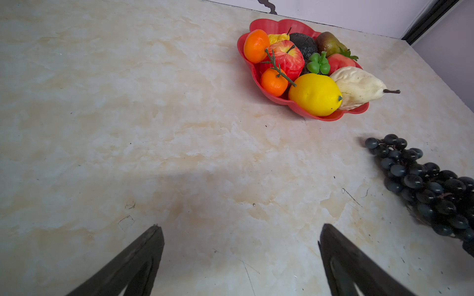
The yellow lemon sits two hundred twelve millimetres from the gripper's fingertips.
